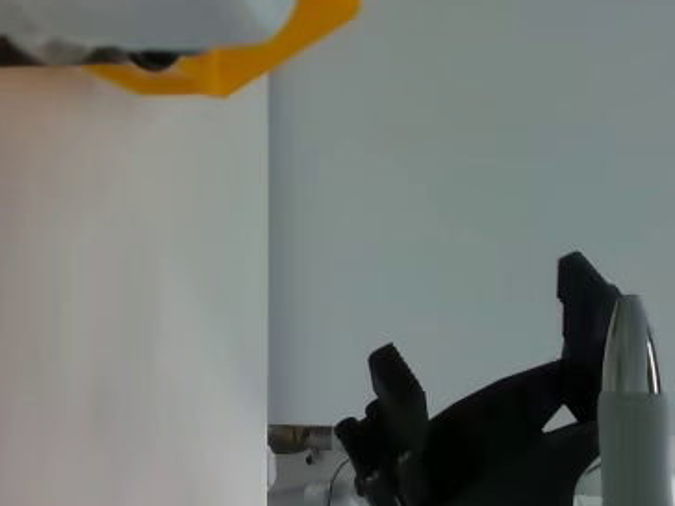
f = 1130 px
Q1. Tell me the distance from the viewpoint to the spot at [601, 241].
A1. 777 millimetres

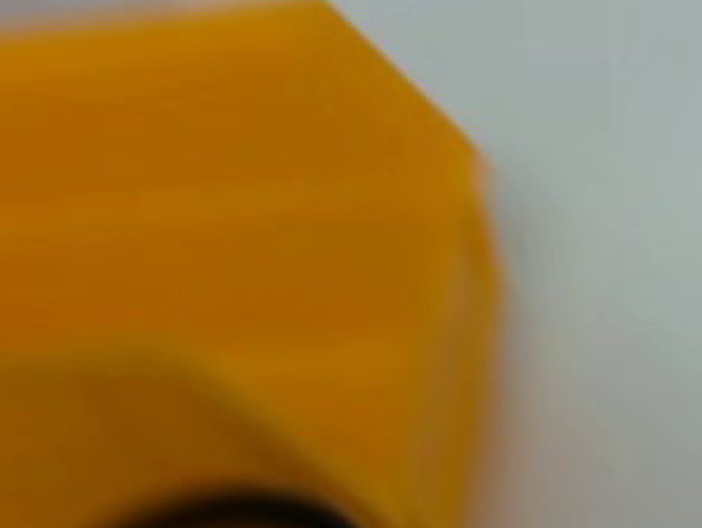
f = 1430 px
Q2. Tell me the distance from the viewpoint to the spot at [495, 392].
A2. 388 millimetres

